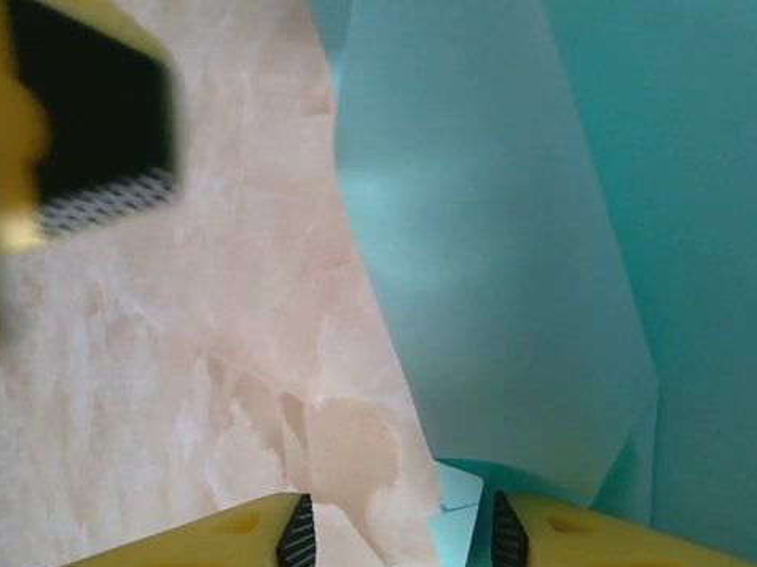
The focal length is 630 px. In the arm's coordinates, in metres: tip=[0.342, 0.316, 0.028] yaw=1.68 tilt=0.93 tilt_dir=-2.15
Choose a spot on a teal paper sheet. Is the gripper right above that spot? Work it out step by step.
Teal paper sheet: pixel (725, 37)
Going straight down, the gripper lands at: (478, 503)
Gap right in the picture ≈ 0.042 m
Gap up in the picture ≈ 0.066 m
Picture right, in the arm's axes = (cos(yaw), sin(yaw)) = (cos(1.68), sin(1.68)) = (-0.109, 0.994)
Picture up, in the arm's axes = (-sin(yaw), cos(yaw)) = (-0.994, -0.109)
Move = gap right * picture right + gap up * picture up = 0.042 * (-0.109, 0.994) + 0.066 * (-0.994, -0.109) = (-0.070, 0.035) m
Goal = tip + move = (0.342, 0.316) + (-0.070, 0.035) = (0.272, 0.351) m
Distance to move = sqrt((-0.070)^2 + 0.035^2) = 0.078 m
Lined up (within 0.02 m)? 0.078 >= 0.02, so no
